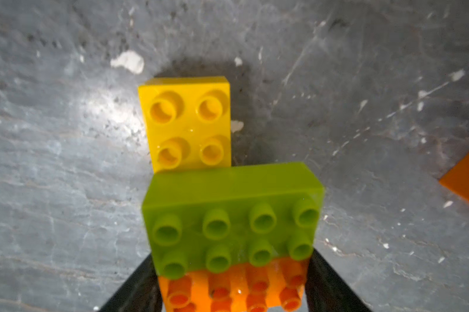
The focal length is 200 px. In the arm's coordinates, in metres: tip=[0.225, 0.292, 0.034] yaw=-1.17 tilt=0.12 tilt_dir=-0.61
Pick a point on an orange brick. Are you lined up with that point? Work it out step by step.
Orange brick: at (234, 293)
Going straight down, the gripper lands at: (239, 256)
Gap right in the picture ~ -0.004 m
Gap up in the picture ~ -0.008 m
Picture right, in the arm's axes = (cos(yaw), sin(yaw)) = (cos(-1.17), sin(-1.17)) = (0.390, -0.921)
Picture up, in the arm's axes = (-sin(yaw), cos(yaw)) = (0.921, 0.390)
Move = gap right * picture right + gap up * picture up = -0.004 * (0.390, -0.921) + (-0.008) * (0.921, 0.390) = (-0.009, 0.001) m
Target = tip + move = (0.225, 0.292) + (-0.009, 0.001) = (0.216, 0.293) m
Length of the move = sqrt((-0.009)**2 + 0.001**2) = 0.009 m
Lined up (within 0.02 m)? 0.009 < 0.02, so yes
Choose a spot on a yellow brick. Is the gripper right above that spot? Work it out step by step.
Yellow brick: at (188, 122)
Going straight down, the gripper lands at: (239, 256)
Gap right in the picture ~ -0.020 m
Gap up in the picture ~ 0.062 m
Picture right, in the arm's axes = (cos(yaw), sin(yaw)) = (cos(-1.17), sin(-1.17)) = (0.390, -0.921)
Picture up, in the arm's axes = (-sin(yaw), cos(yaw)) = (0.921, 0.390)
Move = gap right * picture right + gap up * picture up = -0.020 * (0.390, -0.921) + 0.062 * (0.921, 0.390) = (0.049, 0.043) m
Target = tip + move = (0.225, 0.292) + (0.049, 0.043) = (0.274, 0.335) m
Length of the move = sqrt(0.049**2 + 0.043**2) = 0.065 m
Lined up (within 0.02 m)? 0.065 >= 0.02, so no
